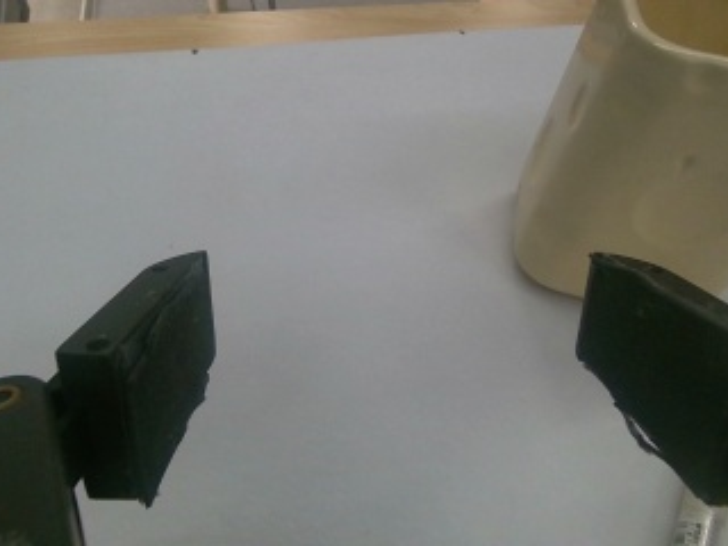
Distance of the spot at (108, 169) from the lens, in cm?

about 24.3 cm

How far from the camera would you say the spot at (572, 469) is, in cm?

about 17.0 cm

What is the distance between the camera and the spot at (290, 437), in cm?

about 16.7 cm

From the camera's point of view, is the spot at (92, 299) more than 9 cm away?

yes

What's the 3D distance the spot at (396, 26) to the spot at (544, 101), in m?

about 0.166 m

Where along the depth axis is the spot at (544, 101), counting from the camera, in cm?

about 32.8 cm

